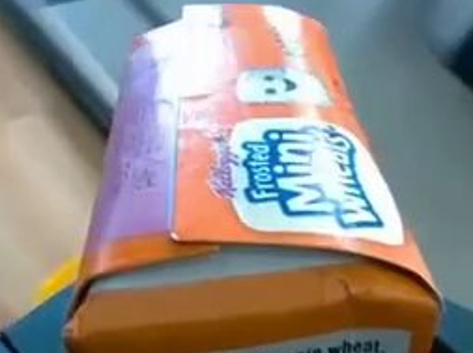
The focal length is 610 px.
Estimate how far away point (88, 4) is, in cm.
188.1
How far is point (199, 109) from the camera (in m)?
0.09
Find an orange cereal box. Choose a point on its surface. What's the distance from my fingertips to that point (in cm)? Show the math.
Where the fingertips would meet: pixel (247, 288), depth: about 10.9 cm
Orange cereal box: pixel (249, 333), depth: about 6.7 cm
Forward = object depth - fingertip depth = 6.7 - 10.9 = -4.2 cm
Right of the fingertips: about -0.4 cm
Down from the fingertips: about -0.2 cm
Total distance = sqrt(forward^2 + right^2 + down^2) = sqrt((-4.2)^2 + (-0.4)^2 + (-0.2)^2) = 4.2 cm
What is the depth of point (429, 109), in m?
2.29
